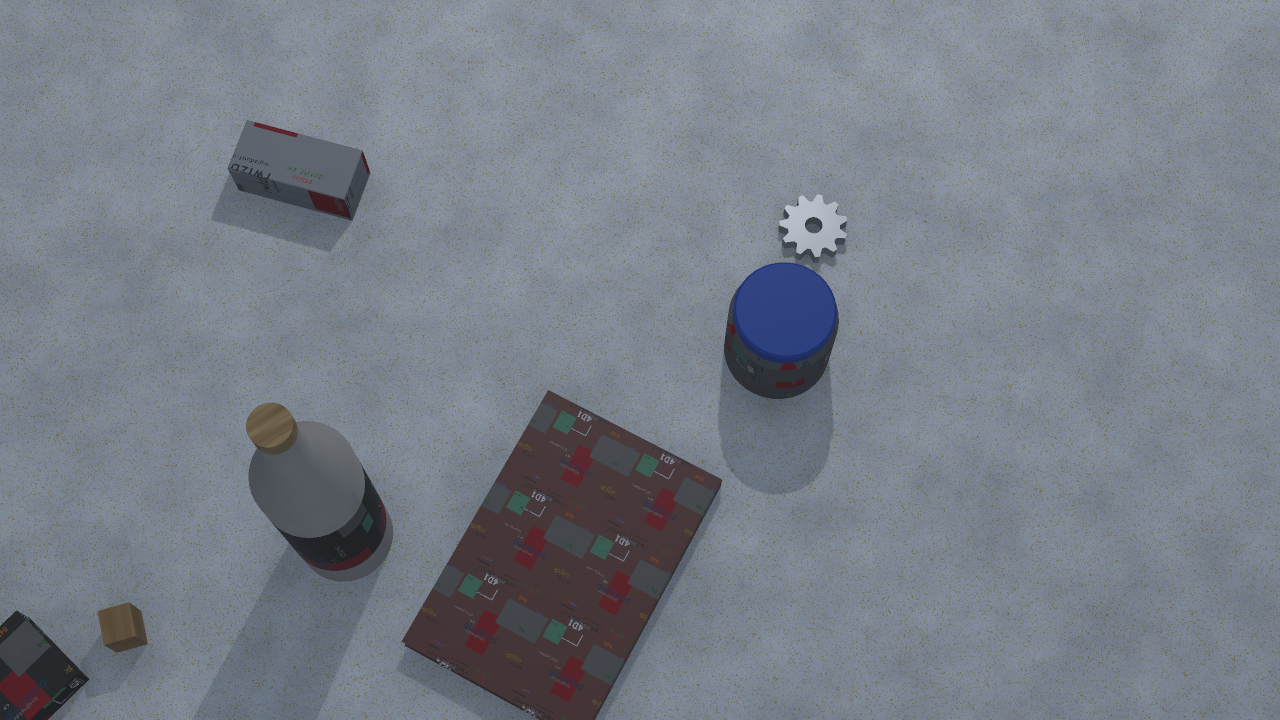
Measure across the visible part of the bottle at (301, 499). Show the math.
True size ~ 7.3 cm
Edges: (272, 523), (355, 456)
Apparent size = sqrt((355 - 272)**2 + (523 - 456)**2) = 107 px
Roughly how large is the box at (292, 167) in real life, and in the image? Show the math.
True size ~ 11.1 cm
Edges: (234, 152), (364, 187)
Apparent size = sqrt((364 - 234)**2 + (187 - 152)**2) = 135 px
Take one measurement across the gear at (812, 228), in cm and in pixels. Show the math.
True size ~ 5.4 cm
Edges: (778, 228), (842, 228)
Apparent size = 842 - 778 = 64 px
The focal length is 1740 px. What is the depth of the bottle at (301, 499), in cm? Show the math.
Depth = focal length * true size / apparent size = 1740 * 7.3 / 107 = 118.7 cm
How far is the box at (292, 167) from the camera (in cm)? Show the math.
Depth = focal length * true size / apparent size = 1740 * 11.1 / 135 = 143.1 cm
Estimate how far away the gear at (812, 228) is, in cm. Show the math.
Depth = focal length * true size / apparent size = 1740 * 5.4 / 64 = 146.8 cm
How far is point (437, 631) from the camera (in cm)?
134.8
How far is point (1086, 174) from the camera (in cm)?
149.5
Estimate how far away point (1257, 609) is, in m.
1.372
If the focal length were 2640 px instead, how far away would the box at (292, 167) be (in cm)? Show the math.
Depth = focal length * true size / apparent size = 2640 * 11.1 / 135 = 217.1 cm
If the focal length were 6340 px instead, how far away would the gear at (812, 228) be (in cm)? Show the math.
Depth = focal length * true size / apparent size = 6340 * 5.4 / 64 = 534.9 cm
